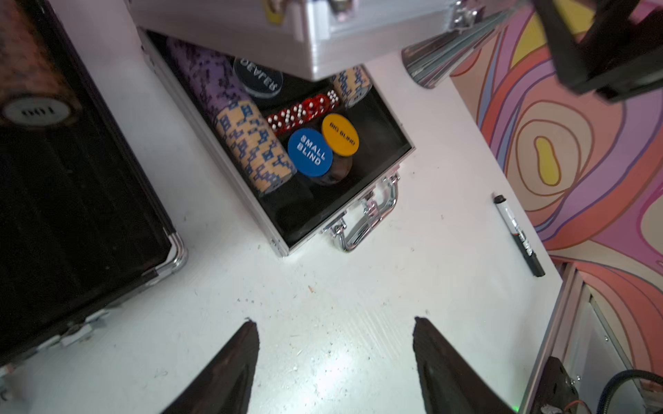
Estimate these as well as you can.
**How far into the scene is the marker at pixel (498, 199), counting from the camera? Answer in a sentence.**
The distance between the lens and the marker is 15.3 inches.

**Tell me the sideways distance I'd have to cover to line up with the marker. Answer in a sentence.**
To be in line with the marker, the fingertips should slide 11.0 inches to the right.

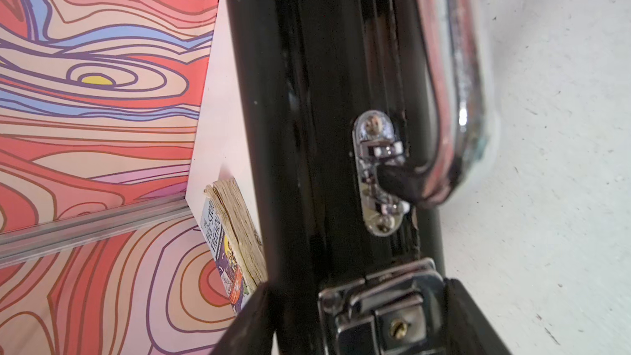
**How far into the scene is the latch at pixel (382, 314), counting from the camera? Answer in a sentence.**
The distance between the lens and the latch at pixel (382, 314) is 3.0 inches.

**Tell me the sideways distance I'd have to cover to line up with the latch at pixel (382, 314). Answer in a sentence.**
To be in line with the latch at pixel (382, 314), the fingertips should slide 0.4 inches to the right.

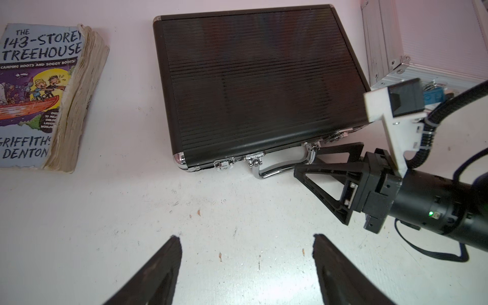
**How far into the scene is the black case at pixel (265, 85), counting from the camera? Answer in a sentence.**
The distance between the lens and the black case is 9.3 inches.

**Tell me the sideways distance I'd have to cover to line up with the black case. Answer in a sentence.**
To be in line with the black case, the fingertips should slide 1.1 inches to the right.

